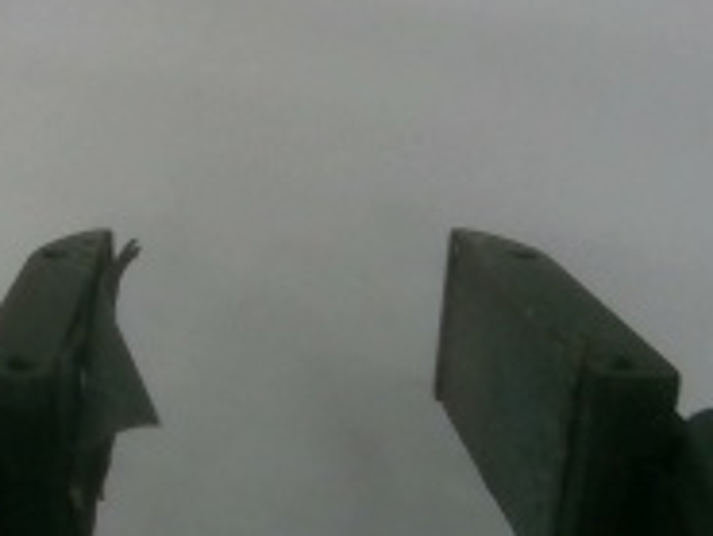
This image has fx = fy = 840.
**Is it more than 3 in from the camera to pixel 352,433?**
yes

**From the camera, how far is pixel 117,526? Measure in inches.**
~4.9 in

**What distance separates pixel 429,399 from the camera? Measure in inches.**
~5.5 in

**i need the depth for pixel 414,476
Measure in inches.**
~5.3 in

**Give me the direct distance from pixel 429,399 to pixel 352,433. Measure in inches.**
~0.6 in

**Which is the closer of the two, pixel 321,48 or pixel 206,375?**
pixel 206,375

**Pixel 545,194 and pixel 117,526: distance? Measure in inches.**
~3.7 in

